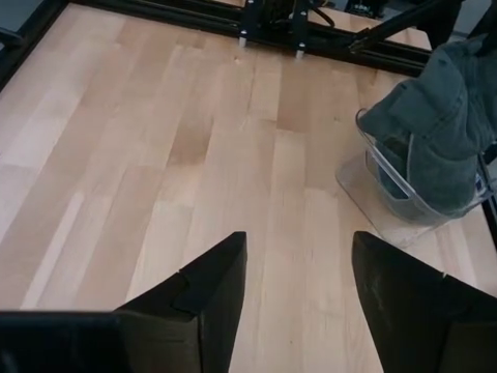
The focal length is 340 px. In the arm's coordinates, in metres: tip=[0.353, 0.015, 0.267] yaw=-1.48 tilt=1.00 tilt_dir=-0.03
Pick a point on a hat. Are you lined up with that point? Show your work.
Hat: at (443, 115)
Spot straight below the gripper: below the picture
Gap right in the picture ≈ 0.185 m
Gap up in the picture ≈ 0.211 m
Picture right, in the arm's axes = (cos(yaw), sin(yaw)) = (cos(-1.48), sin(-1.48)) = (0.091, -0.996)
Picture up, in the arm's axes = (-sin(yaw), cos(yaw)) = (0.996, 0.091)
Move = gap right × picture right + gap up × picture up = 0.185 × (0.091, -0.996) + 0.211 × (0.996, 0.091) = (0.227, -0.165) m
Goal = tip + move = (0.353, 0.015) + (0.227, -0.165) = (0.580, -0.150) m
Length of the move = √(0.227² + (-0.165)²) = 0.281 m
Lined up (within 0.02 m)? 0.281 ≥ 0.02, so no
